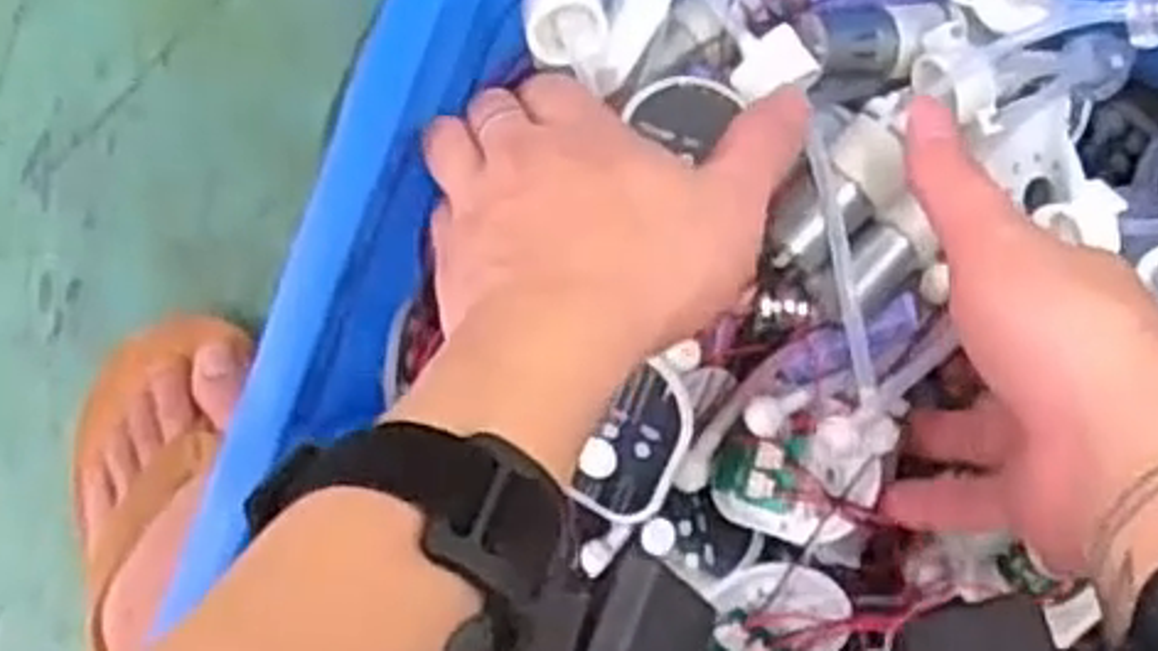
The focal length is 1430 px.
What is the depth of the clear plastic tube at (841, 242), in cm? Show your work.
Edges: (816, 112), (864, 406)
Actual size ≈ 9.7 cm
Size in pixels = sqrt((864 - 816)^2 + (406 - 112)^2) = 298 px
Depth = focal length * actual size / size in pixels = 1430 * 9.7 / 298 = 46.5 cm
